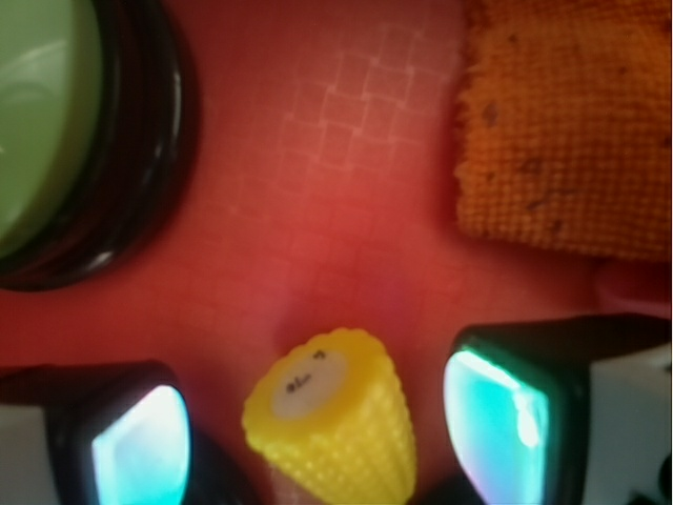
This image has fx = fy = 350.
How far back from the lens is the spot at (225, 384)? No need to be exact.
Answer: Close to 9 cm.
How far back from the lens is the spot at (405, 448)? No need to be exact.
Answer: Close to 7 cm.
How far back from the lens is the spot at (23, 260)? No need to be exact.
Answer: Close to 7 cm.
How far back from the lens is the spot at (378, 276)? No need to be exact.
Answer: Close to 8 cm.
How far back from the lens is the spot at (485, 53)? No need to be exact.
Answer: Close to 6 cm.
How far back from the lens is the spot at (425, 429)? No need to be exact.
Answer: Close to 9 cm.
